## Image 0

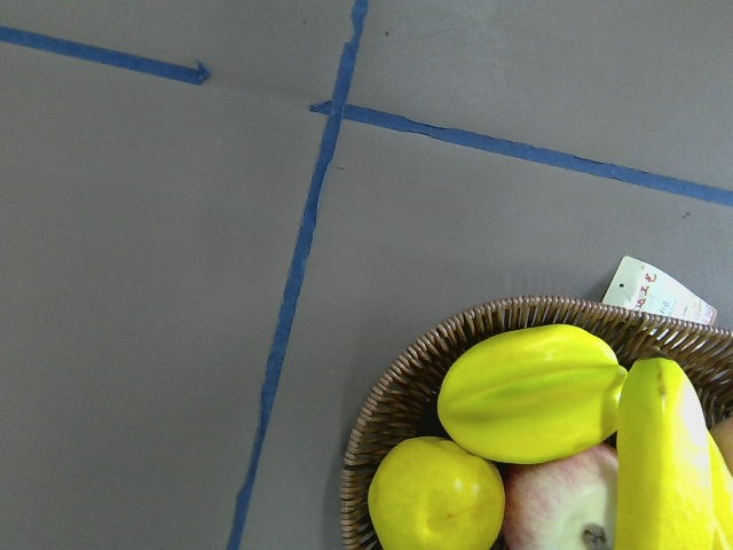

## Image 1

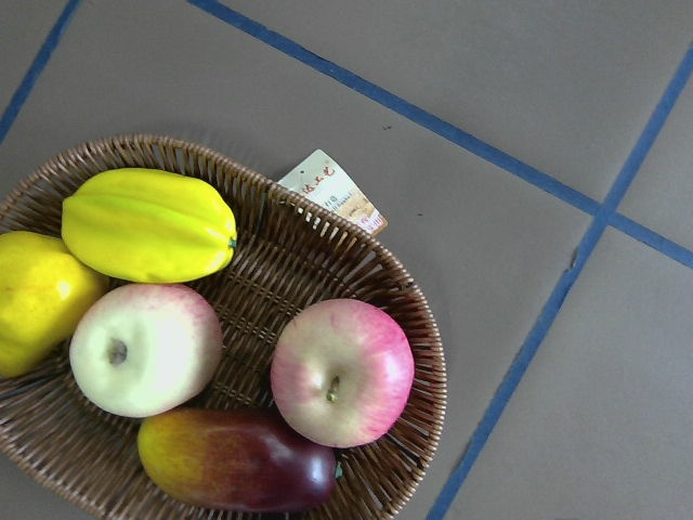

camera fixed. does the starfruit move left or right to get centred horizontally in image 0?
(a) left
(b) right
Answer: a
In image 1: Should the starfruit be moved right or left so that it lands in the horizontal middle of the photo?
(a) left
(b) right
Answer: b
